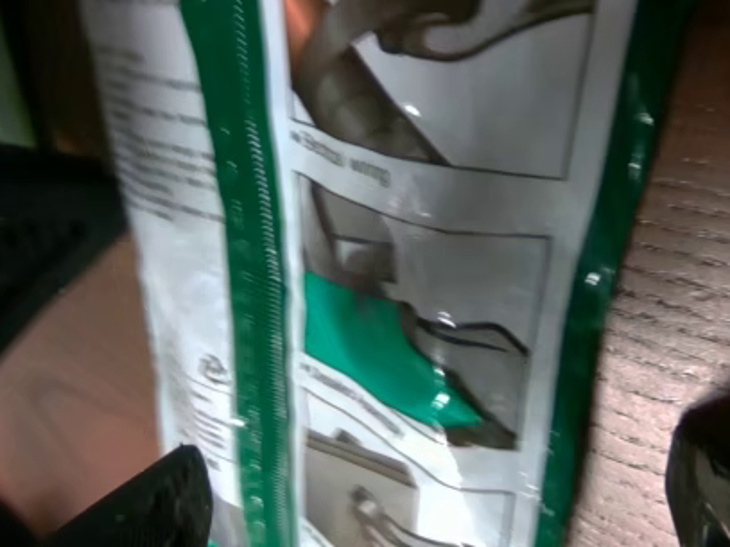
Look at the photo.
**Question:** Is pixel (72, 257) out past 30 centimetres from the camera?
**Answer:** Nope

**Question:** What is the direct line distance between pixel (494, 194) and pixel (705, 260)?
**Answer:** 3.3 centimetres

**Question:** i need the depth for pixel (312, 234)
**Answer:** 12.1 centimetres

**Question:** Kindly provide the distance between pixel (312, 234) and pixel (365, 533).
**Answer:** 8.2 centimetres

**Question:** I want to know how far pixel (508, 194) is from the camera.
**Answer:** 9.1 centimetres

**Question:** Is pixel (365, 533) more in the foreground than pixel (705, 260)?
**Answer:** Nope

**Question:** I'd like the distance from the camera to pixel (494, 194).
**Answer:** 9.2 centimetres

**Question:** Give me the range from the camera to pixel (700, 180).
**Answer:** 7.3 centimetres

